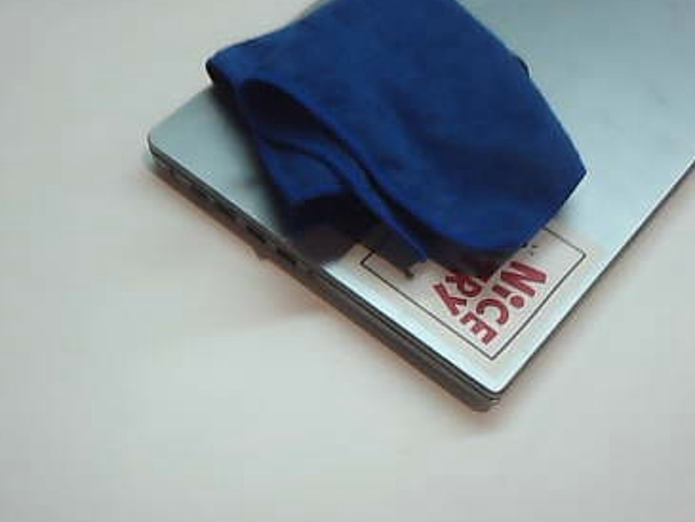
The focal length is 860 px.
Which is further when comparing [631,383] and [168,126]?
[168,126]

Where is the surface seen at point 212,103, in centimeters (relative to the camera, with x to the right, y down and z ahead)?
(-7.4, -8.6, 46.5)

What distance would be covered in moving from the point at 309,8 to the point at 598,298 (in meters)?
0.238

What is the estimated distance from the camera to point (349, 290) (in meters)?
0.406

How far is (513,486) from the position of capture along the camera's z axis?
0.379m

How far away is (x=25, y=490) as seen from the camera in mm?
364

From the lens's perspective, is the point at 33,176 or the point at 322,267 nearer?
the point at 322,267

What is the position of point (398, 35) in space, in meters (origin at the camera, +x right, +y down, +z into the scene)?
(0.026, -0.116, 0.448)

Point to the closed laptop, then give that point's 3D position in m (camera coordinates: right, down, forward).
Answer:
(661, 29), at (0.177, -0.132, 0.512)

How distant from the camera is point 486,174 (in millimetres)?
418

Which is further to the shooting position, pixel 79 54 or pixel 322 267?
pixel 79 54

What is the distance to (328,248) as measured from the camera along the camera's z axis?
1.367ft

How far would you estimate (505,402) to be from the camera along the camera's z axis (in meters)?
0.400

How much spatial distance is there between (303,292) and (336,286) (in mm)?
23

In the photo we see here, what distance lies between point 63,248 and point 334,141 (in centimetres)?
15.2

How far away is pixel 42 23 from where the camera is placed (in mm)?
526

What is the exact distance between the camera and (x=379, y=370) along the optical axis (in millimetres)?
406

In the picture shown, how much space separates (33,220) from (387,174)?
0.189 metres
